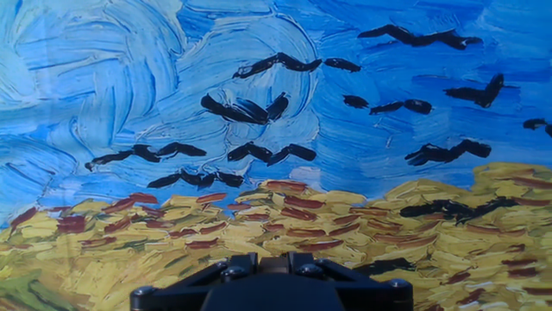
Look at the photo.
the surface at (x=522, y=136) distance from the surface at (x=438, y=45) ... 105 mm
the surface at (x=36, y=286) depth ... 342 mm
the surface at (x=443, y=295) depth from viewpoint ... 346 mm
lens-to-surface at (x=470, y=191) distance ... 333 mm
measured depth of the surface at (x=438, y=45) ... 315 mm
